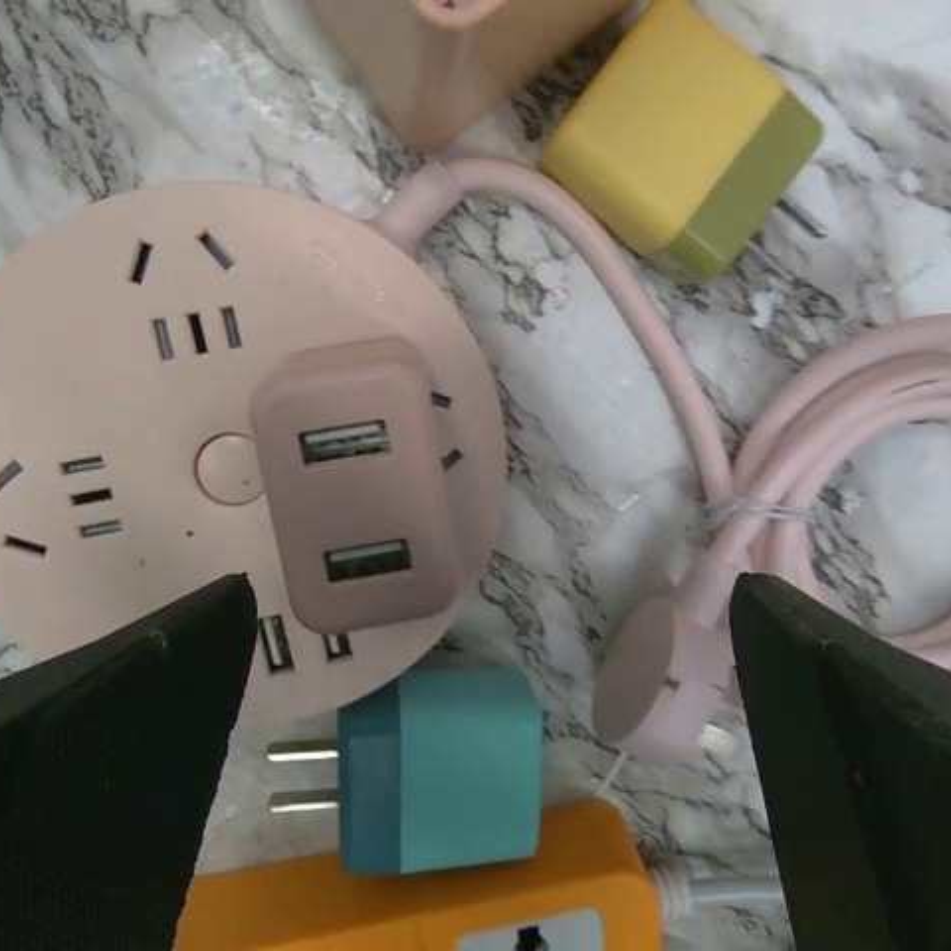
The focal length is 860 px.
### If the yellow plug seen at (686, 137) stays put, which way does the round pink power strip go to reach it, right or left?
right

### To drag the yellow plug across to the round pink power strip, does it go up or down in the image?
down

